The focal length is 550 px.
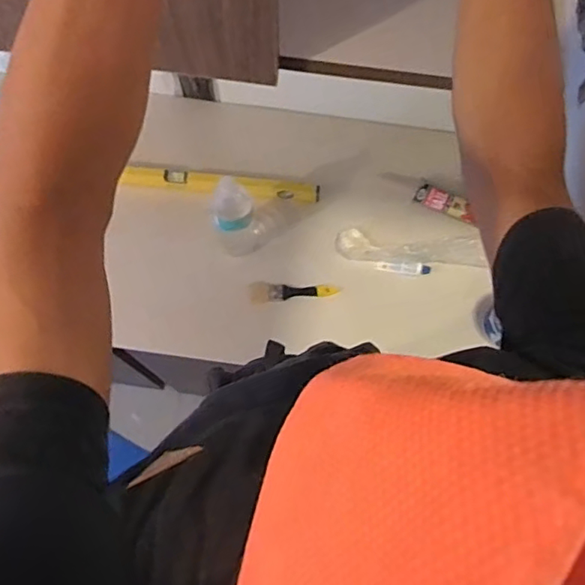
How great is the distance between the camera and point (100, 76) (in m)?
0.286

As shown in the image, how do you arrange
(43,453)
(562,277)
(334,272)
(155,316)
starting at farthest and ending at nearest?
1. (334,272)
2. (155,316)
3. (562,277)
4. (43,453)

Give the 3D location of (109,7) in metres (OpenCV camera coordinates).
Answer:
(-0.091, -0.141, 0.275)

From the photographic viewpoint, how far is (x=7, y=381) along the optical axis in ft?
0.825

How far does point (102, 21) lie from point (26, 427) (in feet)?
0.653

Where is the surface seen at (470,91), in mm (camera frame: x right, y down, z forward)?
(126, -142, 393)

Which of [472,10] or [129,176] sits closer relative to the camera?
[472,10]

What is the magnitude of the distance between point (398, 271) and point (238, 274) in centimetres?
34.3

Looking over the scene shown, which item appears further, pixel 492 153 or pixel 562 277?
pixel 492 153

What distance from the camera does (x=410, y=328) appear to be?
119.5 cm

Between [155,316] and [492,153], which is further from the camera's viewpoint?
[155,316]

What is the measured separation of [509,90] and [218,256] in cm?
80.4

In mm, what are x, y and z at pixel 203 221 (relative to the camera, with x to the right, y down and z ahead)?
(-179, -142, 1115)

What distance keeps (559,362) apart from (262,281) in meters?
0.882

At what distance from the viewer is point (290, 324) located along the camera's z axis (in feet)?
3.803

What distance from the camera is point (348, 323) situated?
1.174 m

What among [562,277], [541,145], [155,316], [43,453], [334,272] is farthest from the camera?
[334,272]

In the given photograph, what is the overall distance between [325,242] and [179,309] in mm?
337

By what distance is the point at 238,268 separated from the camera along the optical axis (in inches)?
44.49

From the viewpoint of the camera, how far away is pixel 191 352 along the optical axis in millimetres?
1095

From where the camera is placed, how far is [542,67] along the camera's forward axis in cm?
36.8

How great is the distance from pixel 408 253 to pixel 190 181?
48.9cm

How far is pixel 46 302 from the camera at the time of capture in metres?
0.270
